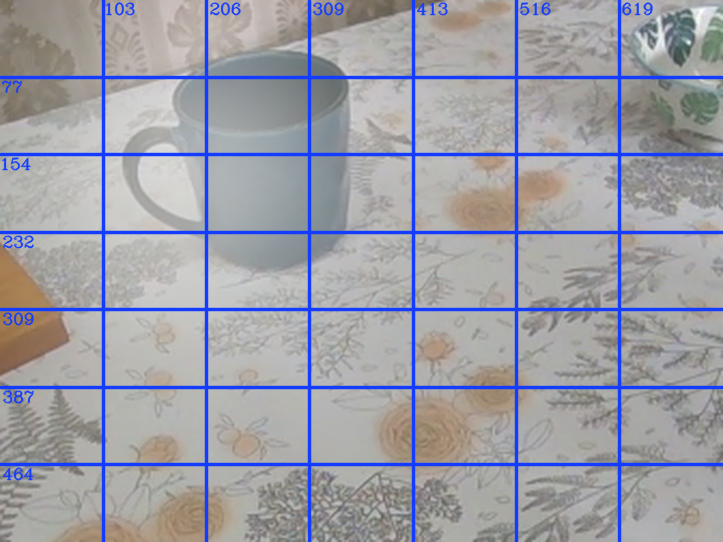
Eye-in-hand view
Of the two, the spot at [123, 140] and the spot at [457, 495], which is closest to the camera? The spot at [457, 495]
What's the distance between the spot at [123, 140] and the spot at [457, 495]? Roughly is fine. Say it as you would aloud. Fourteen inches
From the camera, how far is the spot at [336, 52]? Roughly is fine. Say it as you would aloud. Twenty-six inches
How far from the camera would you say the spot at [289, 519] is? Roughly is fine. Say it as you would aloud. Thirteen inches
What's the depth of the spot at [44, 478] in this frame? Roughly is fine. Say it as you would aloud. Fourteen inches
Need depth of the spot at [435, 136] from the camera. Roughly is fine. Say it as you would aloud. Twenty-two inches
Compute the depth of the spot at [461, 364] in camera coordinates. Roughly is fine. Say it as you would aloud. Sixteen inches
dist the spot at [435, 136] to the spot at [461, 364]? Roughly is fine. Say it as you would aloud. Eight inches
